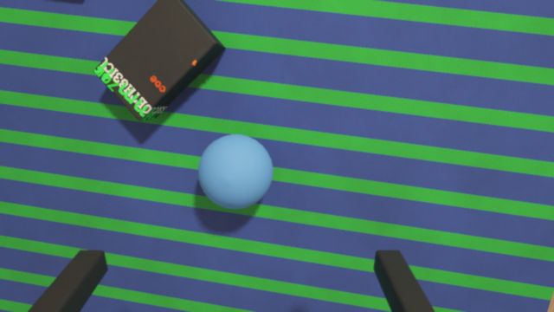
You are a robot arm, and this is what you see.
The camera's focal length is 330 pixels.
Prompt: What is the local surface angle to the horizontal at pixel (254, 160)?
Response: 51 deg

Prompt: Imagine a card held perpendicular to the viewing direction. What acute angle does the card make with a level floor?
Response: 12 deg

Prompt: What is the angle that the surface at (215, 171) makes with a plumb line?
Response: 67 deg

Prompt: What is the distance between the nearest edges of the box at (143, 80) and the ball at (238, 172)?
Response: 3.8 cm

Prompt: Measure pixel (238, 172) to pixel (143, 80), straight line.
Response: 7.7 cm

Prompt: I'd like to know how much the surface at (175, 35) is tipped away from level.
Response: 0 deg

